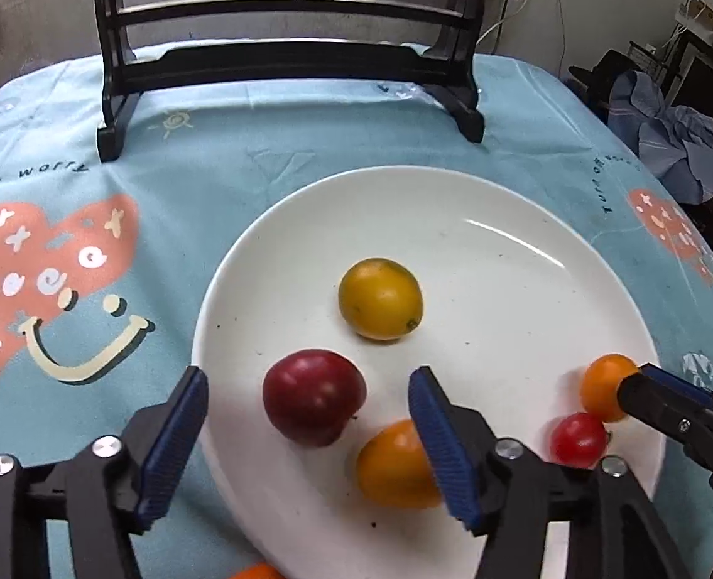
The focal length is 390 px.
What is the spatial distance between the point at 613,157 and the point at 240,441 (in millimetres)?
490

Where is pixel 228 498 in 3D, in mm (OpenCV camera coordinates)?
(-40, 71, 111)

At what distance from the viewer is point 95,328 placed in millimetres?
167

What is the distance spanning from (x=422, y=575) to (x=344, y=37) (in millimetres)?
1038

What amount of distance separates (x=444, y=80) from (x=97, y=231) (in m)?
0.358

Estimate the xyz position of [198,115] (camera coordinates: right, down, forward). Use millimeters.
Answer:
(-138, -156, 298)

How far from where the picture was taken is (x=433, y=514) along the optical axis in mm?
145

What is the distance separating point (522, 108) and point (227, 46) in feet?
1.165

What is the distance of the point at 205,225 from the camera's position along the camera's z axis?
0.722 feet

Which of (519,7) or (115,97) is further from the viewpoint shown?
(519,7)

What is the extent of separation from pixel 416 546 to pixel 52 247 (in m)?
0.259

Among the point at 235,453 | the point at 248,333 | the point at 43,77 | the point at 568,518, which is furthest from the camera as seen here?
the point at 43,77

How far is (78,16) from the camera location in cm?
56.0

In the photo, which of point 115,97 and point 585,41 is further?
point 585,41

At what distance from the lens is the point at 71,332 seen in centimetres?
16.1

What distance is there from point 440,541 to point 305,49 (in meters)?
0.379

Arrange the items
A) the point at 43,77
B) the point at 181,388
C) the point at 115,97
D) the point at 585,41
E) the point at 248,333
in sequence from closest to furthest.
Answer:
the point at 181,388 < the point at 248,333 < the point at 115,97 < the point at 43,77 < the point at 585,41

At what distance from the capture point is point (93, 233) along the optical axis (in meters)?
0.200

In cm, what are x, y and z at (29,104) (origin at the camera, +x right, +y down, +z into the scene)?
(-37.3, -21.5, 28.7)

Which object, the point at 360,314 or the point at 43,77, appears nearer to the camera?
the point at 360,314

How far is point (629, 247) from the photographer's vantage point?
0.922 feet

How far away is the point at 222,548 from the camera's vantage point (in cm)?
12.5

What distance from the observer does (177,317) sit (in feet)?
0.599
